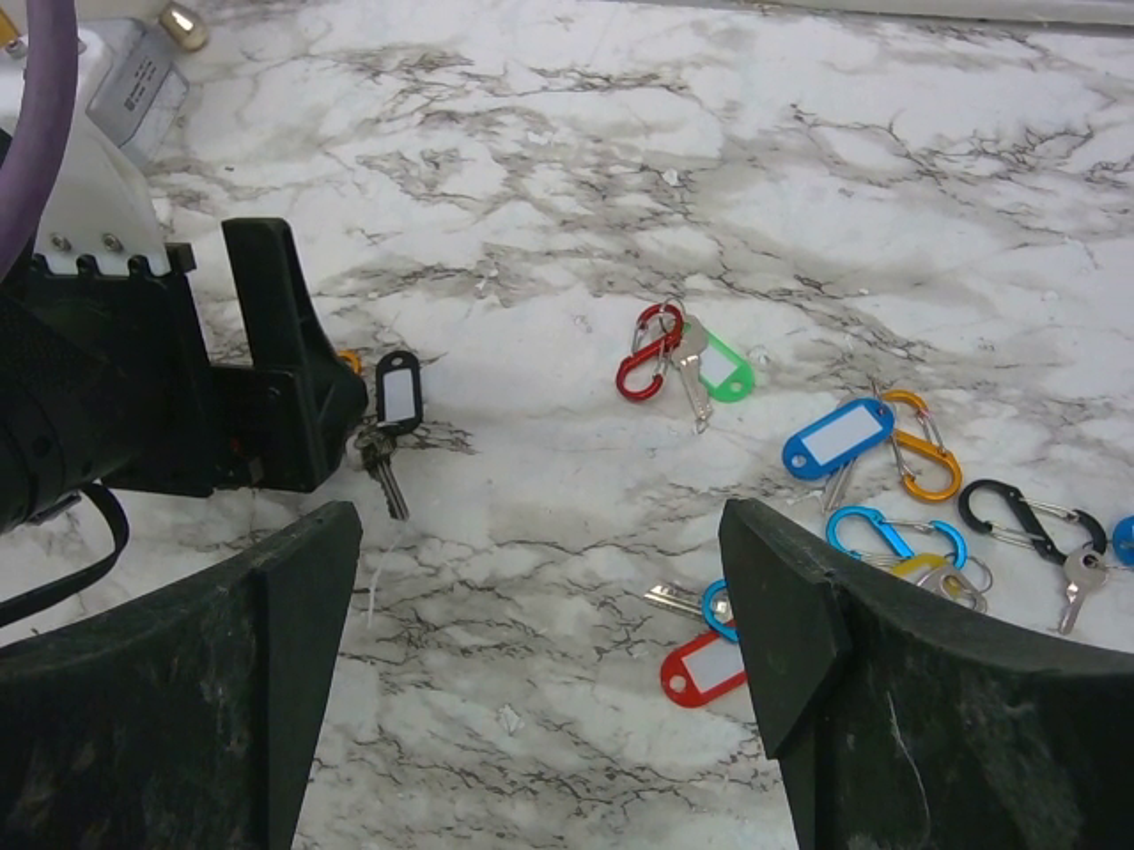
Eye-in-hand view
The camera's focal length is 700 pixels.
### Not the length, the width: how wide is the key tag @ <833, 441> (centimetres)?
About 2.1 cm

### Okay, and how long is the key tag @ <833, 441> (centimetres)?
About 4.9 cm

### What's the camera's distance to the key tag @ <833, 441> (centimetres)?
About 29.0 cm

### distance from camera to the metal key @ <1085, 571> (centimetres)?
About 25.5 cm

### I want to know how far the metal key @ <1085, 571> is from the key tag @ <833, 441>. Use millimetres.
About 100 mm

